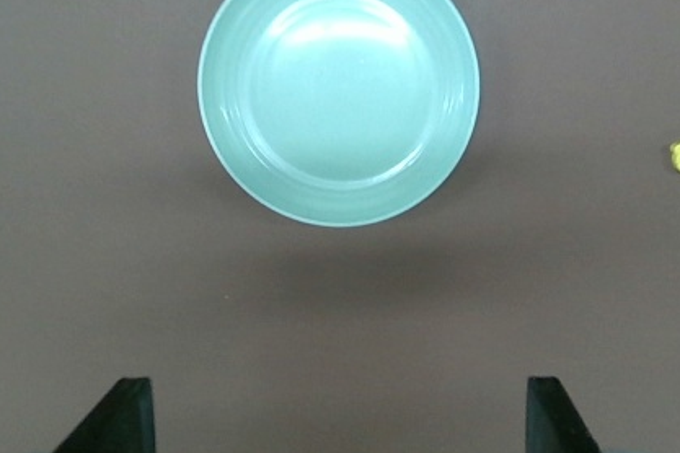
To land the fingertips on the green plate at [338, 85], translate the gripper 0.02 metres left, 0.08 metres up and 0.31 metres forward.
